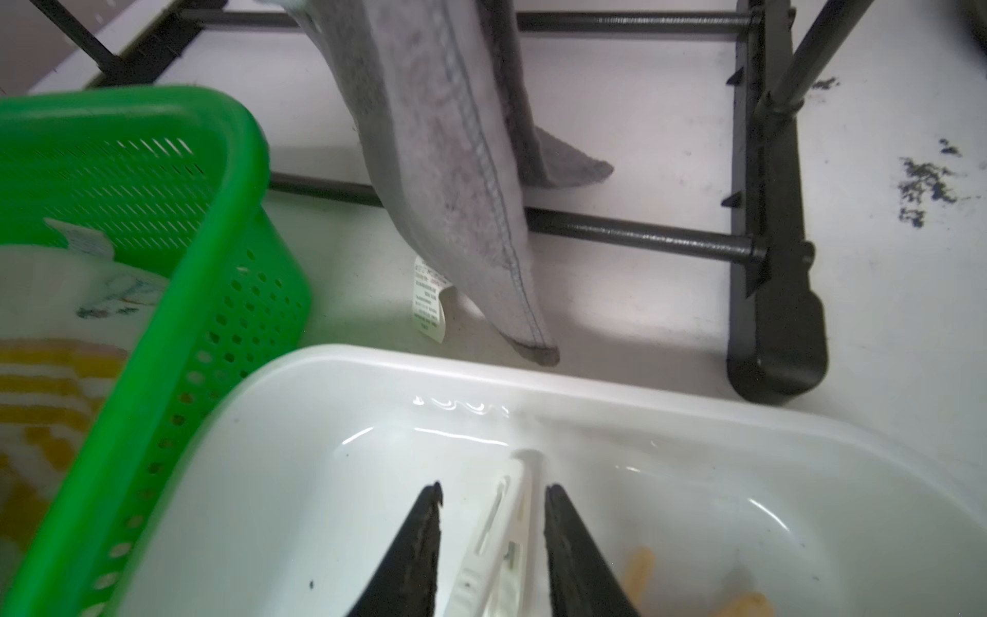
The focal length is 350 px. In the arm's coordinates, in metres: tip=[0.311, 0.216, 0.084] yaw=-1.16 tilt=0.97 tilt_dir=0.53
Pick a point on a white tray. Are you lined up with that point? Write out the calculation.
White tray: pixel (374, 368)
Going straight down, the gripper lands at: (514, 504)
Error right in the picture ~ -0.044 m
Error up in the picture ~ 0.040 m
Picture right, in the arm's axes = (cos(yaw), sin(yaw)) = (cos(-1.16), sin(-1.16)) = (0.399, -0.917)
Picture up, in the arm's axes = (-sin(yaw), cos(yaw)) = (0.917, 0.399)
Move = error right * picture right + error up * picture up = -0.044 * (0.399, -0.917) + 0.040 * (0.917, 0.399) = (0.019, 0.056) m
Target = tip + move = (0.311, 0.216) + (0.019, 0.056) = (0.330, 0.272) m
Length of the move = sqrt(0.019**2 + 0.056**2) = 0.059 m
Lined up (within 0.02 m)? 0.059 >= 0.02, so no
